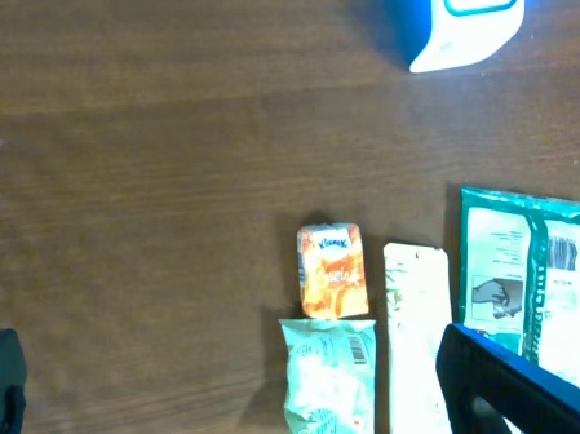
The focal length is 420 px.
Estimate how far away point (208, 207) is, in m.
0.371
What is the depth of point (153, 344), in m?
0.353
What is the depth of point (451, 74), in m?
0.418
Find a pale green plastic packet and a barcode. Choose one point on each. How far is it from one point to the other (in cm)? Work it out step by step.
Pale green plastic packet: pixel (331, 345), depth ≈ 34.4 cm
Barcode: pixel (561, 246), depth ≈ 39.4 cm
Offset across the image ≈ 24.3 cm
Depth offset = 39.4 - 34.4 = 5.0 cm
Straight-line distance = √(offset across the image² + depth offset²) = √(24.3² + 5.0²) = 24.8 cm
